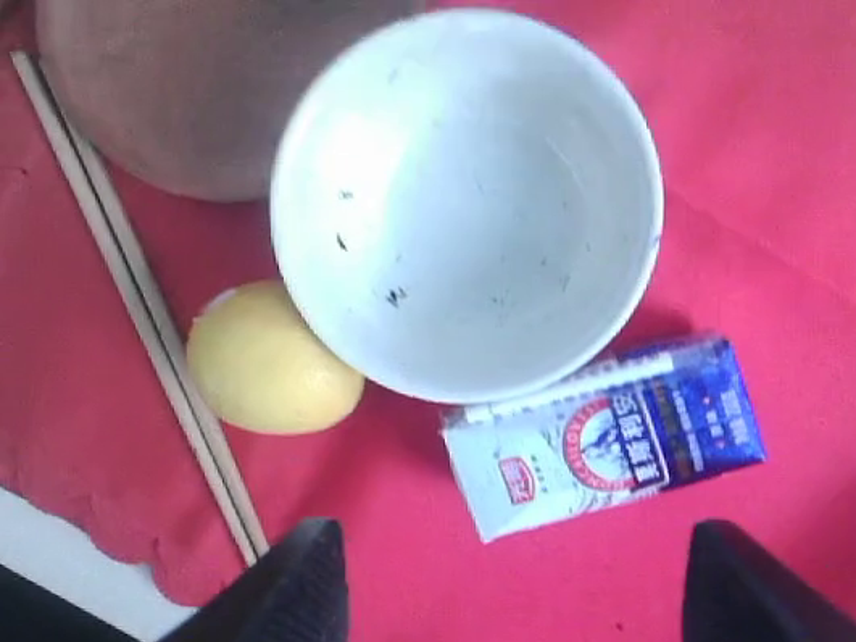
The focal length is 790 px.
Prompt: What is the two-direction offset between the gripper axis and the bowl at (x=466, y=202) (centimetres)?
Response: Left: 1.7 centimetres, then up: 2.2 centimetres.

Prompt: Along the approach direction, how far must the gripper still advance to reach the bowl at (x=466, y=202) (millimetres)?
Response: 207 millimetres.

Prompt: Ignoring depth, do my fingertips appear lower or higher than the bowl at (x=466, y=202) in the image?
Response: Lower.

